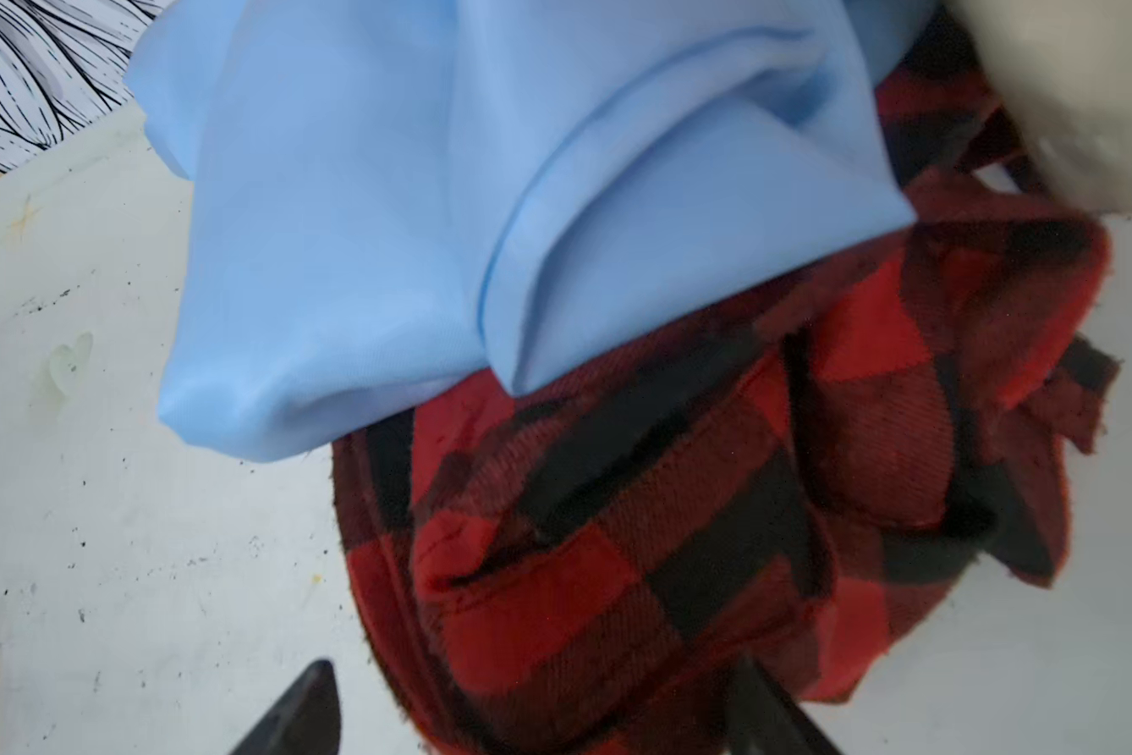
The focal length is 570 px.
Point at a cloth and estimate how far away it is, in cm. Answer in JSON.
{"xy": [753, 487], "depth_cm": 10.3}
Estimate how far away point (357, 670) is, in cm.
20.1
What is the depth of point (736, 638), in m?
0.09
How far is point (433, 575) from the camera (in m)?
0.09
